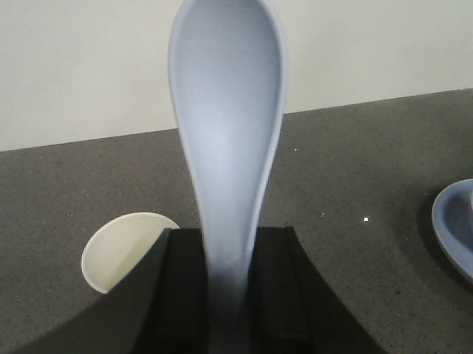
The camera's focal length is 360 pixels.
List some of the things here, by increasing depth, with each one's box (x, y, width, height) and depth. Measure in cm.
white cup: [81, 212, 98, 82], 36.2 cm
blue bowl: [432, 179, 41, 104], 49.5 cm

